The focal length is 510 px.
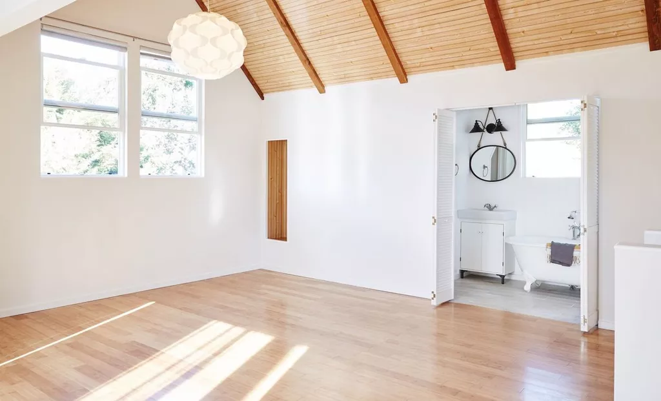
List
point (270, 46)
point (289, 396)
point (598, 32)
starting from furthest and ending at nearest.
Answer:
point (270, 46), point (598, 32), point (289, 396)

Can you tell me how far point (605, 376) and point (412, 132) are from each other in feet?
11.0

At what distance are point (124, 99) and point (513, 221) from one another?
17.2 ft

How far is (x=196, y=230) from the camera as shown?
682cm

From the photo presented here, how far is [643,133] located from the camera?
4602 millimetres

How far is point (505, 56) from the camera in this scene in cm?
512

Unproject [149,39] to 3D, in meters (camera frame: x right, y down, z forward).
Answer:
(-2.19, -1.95, 6.14)

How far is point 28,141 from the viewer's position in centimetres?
511

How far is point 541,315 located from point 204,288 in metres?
3.94

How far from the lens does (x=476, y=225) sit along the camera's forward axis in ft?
23.0

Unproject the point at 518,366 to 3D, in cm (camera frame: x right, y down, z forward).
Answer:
(140, 124, 378)

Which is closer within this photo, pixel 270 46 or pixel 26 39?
pixel 26 39

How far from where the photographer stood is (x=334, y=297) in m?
5.98

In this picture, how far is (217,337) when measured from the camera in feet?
14.6

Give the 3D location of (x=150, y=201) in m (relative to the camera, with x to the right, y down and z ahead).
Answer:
(-2.22, 0.02, 6.25)

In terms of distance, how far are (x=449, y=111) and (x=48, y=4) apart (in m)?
4.00

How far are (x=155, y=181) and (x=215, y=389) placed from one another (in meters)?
3.57

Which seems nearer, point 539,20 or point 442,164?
point 539,20

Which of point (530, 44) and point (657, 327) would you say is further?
point (530, 44)

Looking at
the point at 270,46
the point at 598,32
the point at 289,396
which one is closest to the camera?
the point at 289,396

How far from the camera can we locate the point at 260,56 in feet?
22.8

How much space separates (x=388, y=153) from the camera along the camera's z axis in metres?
6.26

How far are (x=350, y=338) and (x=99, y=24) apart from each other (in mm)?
4347
